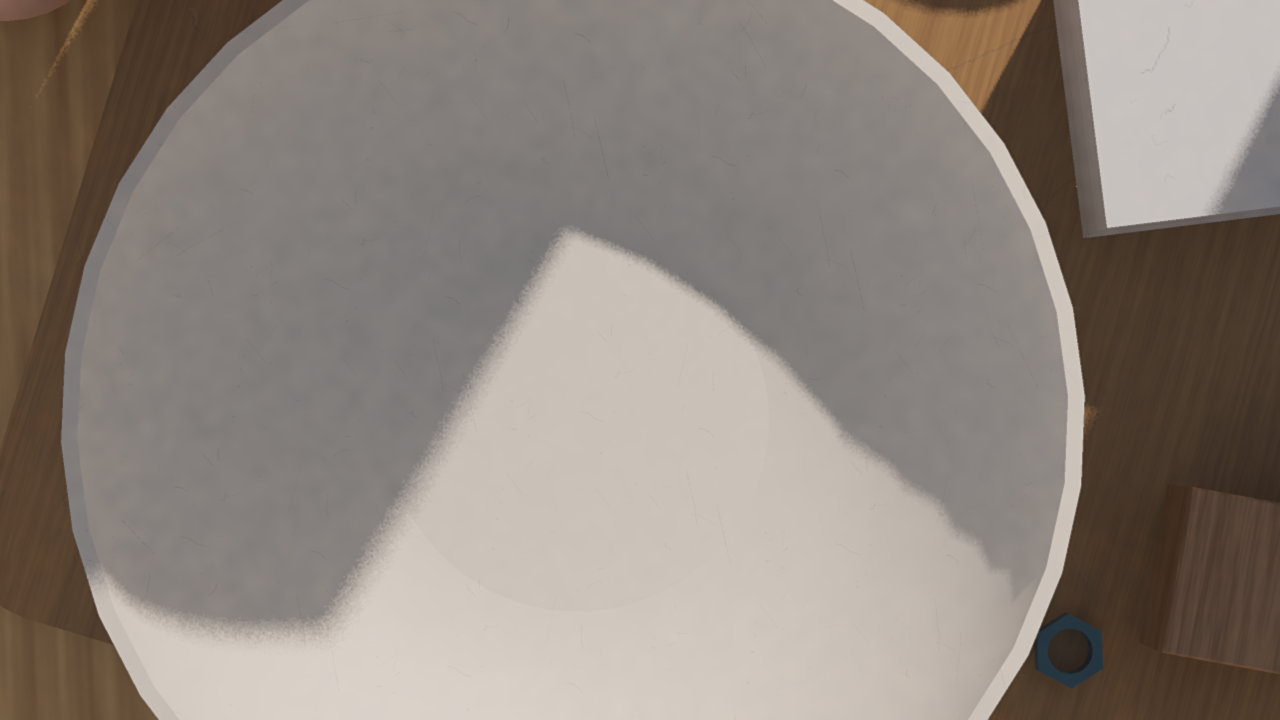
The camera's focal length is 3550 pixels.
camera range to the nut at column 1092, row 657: 70.3 cm
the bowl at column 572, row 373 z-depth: 70.7 cm
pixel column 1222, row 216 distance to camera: 69.0 cm
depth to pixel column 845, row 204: 69.7 cm
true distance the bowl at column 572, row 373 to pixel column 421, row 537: 4.4 cm
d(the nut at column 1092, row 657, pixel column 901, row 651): 4.3 cm
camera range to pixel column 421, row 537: 70.6 cm
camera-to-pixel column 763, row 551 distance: 70.6 cm
